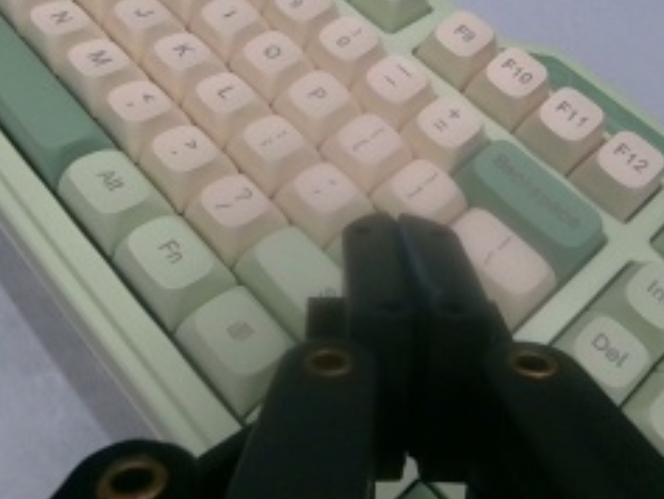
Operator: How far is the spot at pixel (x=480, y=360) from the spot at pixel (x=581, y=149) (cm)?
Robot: I get 10.0 cm.
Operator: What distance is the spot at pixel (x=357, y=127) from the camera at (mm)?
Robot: 153 mm.
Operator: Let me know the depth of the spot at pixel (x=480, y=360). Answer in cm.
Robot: Close to 7.7 cm.
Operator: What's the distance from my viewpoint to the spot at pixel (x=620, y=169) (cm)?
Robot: The spot at pixel (x=620, y=169) sits about 15.0 cm away.
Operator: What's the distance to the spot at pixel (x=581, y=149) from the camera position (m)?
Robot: Estimated at 0.156 m.
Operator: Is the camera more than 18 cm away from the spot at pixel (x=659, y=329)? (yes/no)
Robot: No.
